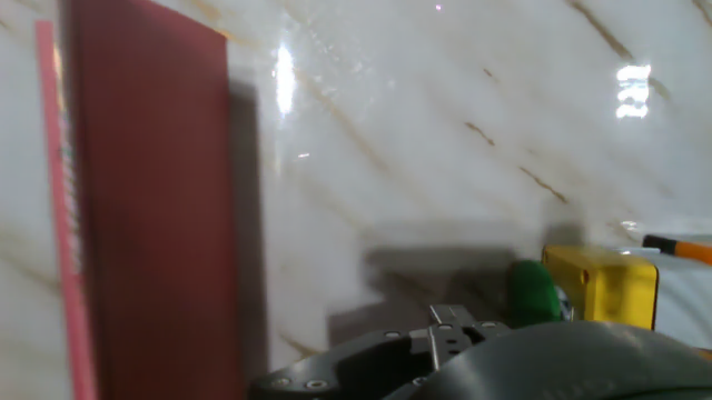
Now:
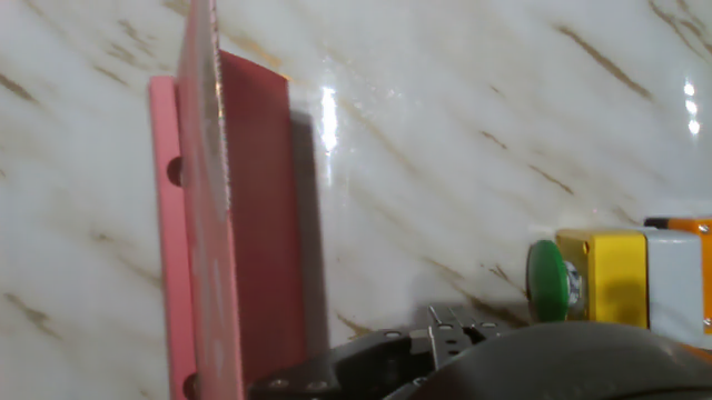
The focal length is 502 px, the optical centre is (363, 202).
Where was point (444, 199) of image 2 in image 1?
[415, 201]
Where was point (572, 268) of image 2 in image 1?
[563, 296]
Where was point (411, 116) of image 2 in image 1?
[382, 96]
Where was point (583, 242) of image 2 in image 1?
[581, 270]
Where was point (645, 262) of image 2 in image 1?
[654, 299]
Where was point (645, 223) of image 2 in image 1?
[645, 243]
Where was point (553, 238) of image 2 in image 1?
[539, 254]
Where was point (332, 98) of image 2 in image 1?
[285, 67]
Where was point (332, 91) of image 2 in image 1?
[286, 58]
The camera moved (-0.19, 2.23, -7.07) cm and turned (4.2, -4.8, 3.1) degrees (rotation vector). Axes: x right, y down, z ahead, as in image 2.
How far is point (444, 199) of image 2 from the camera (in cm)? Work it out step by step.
Match in image 1: (415, 201)
Lens distortion: small
With the camera's turn undone = (415, 201) rotated by (-4.2, 4.8, -3.1) degrees = (459, 234)
Shift in y = 234 - 199 = 35 px
Pixels from centre = 234 - 202 = 32 px
Depth = (focal length * move down - pixels from centre * move ahead) / shift = (502 * 2.23 - 32 * (-7.07)) / 35 = (1119.46 - (-226.24)) / 35 = 1345.7 / 35 = 38.4 cm
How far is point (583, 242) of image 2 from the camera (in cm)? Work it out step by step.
Match in image 1: (581, 270)
Lens distortion: small
With the camera's turn undone = (581, 270) rotated by (-4.2, 4.8, -3.1) degrees = (641, 298)
Shift in x = 641 - 583 = 58 px
Pixels from centre = 641 - 363 = 278 px
Depth = (focal length * move right - pixels from centre * move ahead) / shift = (502 * (-0.19) - 278 * (-7.07)) / 58 = (-95.38 - (-1965.46)) / 58 = 1870.08 / 58 = 32.2 cm
